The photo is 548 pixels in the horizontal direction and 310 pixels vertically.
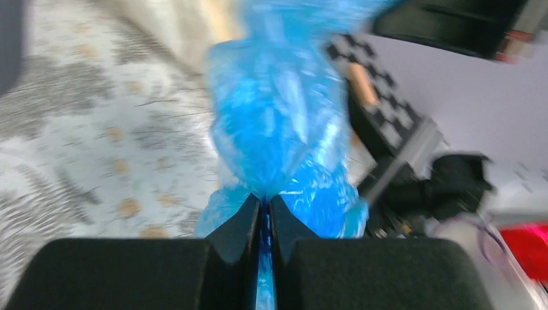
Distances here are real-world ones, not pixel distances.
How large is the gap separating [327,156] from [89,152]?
23.9cm

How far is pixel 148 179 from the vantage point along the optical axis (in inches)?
12.12

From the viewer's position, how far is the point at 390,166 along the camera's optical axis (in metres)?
0.534

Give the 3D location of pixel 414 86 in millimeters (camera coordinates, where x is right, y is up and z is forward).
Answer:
(338, 165, 723)

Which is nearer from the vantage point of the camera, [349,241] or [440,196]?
[349,241]

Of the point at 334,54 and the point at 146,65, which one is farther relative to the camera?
the point at 334,54

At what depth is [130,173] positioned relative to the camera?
11.80 inches

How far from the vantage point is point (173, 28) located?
0.337 metres

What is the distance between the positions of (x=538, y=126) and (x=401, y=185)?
0.366 m

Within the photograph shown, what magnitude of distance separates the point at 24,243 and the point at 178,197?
131 mm

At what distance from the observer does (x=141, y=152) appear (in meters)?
0.313

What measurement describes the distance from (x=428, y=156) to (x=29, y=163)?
0.685 m

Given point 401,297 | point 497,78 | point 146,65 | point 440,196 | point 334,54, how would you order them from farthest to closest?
point 497,78, point 334,54, point 440,196, point 146,65, point 401,297

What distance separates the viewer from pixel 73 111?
287 millimetres

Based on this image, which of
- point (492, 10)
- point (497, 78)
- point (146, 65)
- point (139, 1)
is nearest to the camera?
point (492, 10)

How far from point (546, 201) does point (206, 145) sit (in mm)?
426

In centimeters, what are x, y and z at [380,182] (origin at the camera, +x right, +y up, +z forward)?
(18.0, -4.8, 51.2)

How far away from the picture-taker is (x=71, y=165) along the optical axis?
0.272m

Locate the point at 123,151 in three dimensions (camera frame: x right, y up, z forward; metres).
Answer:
(-0.153, 0.004, 0.302)

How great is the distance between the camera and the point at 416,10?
0.670ft

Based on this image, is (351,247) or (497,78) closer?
(351,247)

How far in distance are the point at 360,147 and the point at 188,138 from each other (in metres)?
0.311

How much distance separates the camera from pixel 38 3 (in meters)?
0.302
